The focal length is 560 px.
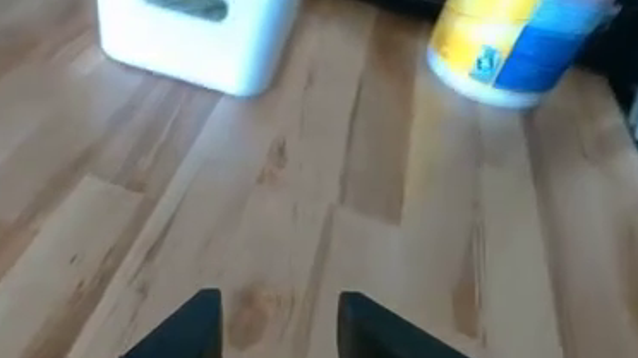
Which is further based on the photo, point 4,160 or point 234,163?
point 234,163

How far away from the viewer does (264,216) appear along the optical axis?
1.006 feet

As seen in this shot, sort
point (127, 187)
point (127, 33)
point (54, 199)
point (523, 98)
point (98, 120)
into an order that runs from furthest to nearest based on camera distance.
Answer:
point (523, 98)
point (127, 33)
point (98, 120)
point (127, 187)
point (54, 199)

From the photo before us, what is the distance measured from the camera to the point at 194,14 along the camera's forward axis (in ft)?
1.148

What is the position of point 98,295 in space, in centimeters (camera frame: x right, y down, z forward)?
(-10.0, 5.3, 23.8)

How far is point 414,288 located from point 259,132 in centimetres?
14.1

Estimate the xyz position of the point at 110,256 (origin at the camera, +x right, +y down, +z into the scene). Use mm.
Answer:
(-101, 37, 256)

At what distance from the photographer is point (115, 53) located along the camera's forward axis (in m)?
0.378

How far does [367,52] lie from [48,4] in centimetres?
26.3

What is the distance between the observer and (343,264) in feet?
0.971

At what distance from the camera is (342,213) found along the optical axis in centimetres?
32.7

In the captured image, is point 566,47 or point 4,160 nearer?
point 4,160

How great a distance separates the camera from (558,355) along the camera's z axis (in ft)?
0.952

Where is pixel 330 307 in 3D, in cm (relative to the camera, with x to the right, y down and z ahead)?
(0.5, 6.3, 27.2)

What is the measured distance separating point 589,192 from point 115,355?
33.9cm

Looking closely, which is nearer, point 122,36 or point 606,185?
point 122,36

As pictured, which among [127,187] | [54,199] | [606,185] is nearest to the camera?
[54,199]

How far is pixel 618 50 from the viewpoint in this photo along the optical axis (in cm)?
56.9

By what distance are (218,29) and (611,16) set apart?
0.389 m

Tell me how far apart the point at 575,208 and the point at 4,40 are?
405 millimetres

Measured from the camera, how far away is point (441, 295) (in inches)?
11.79

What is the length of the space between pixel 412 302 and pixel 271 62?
18.6 cm

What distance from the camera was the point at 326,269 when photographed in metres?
0.290
